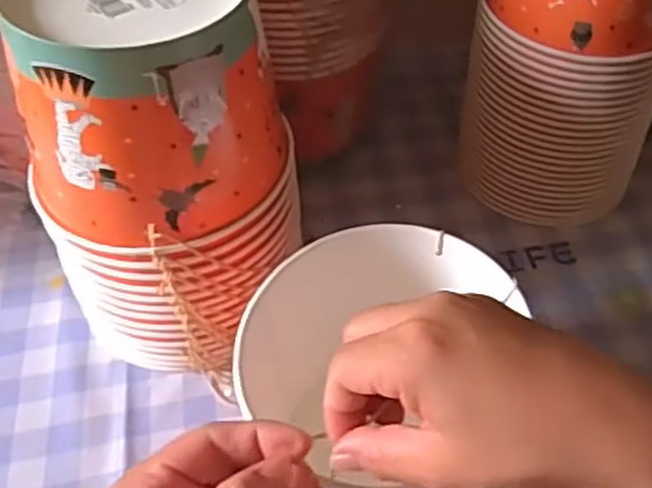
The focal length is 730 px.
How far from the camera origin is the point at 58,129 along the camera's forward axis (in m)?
0.405

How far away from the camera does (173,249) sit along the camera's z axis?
1.483 feet

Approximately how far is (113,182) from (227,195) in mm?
65

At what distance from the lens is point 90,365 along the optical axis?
1.886 feet

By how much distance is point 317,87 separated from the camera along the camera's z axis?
60.7 cm

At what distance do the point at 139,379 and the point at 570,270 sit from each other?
34.6cm

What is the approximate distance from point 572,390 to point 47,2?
328mm

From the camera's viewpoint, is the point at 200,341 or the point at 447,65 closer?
the point at 200,341

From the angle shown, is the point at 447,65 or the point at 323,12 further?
the point at 447,65

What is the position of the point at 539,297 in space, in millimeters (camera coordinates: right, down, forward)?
(177, 43, 593)

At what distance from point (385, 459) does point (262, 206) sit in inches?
8.97

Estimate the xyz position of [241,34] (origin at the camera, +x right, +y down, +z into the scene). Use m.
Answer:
(-0.044, -0.116, 0.399)

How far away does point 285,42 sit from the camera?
53.3 centimetres

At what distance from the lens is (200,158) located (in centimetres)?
42.1

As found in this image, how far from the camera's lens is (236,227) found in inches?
18.60

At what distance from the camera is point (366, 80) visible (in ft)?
2.053

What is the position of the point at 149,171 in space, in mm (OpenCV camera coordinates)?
(-93, -42, 417)

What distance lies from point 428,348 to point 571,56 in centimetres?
31.3

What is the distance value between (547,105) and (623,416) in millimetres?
337

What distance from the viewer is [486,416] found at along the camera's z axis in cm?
26.4
